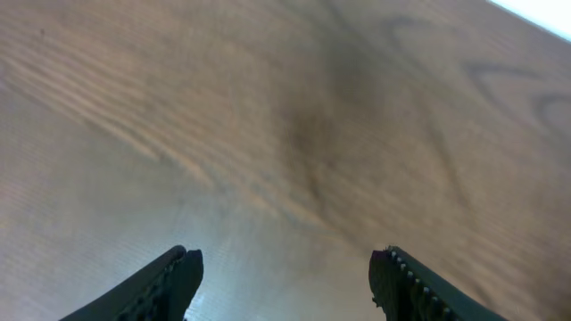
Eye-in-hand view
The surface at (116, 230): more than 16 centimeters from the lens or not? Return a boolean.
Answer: true
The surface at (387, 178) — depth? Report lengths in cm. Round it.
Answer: 30 centimeters
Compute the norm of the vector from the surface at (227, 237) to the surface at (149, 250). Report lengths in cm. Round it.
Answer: 7 centimeters
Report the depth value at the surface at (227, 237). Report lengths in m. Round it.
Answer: 0.28 meters
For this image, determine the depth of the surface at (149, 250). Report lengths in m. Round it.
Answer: 0.27 meters
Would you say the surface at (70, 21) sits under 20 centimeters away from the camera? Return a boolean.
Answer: false
